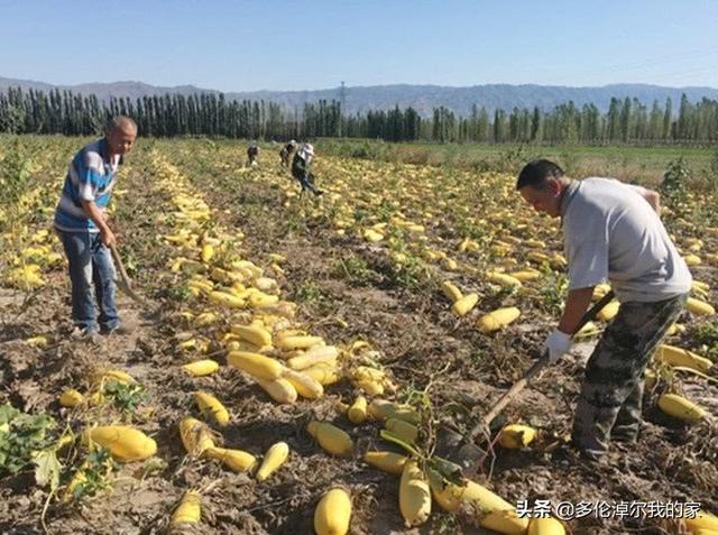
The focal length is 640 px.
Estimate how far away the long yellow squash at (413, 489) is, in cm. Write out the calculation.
Edges: (411, 460), (410, 526)
True size ≈ 34.0 cm
Size in pixels = √((411 - 410)² + (526 - 460)²) = 66 px
Distance = focal length × true size / size in pixels = 640 × 34.0 / 66 = 329.7 cm
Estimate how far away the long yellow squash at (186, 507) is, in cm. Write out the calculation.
Edges: (189, 490), (189, 524)
True size ≈ 16.7 cm
Size in pixels = 524 - 490 = 34 px
Distance = focal length × true size / size in pixels = 640 × 16.7 / 34 = 314.4 cm
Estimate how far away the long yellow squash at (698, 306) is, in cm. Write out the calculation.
Edges: (686, 301), (715, 313)
True size ≈ 31.7 cm
Size in pixels = √((715 - 686)² + (313 - 301)²) = 31 px
Distance = focal length × true size / size in pixels = 640 × 31.7 / 31 = 654.5 cm
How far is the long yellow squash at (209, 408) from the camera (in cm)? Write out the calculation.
Edges: (193, 394), (230, 420)
True size ≈ 30.1 cm
Size in pixels = √((230 - 193)² + (420 - 394)²) = 45 px
Distance = focal length × true size / size in pixels = 640 × 30.1 / 45 = 428.1 cm
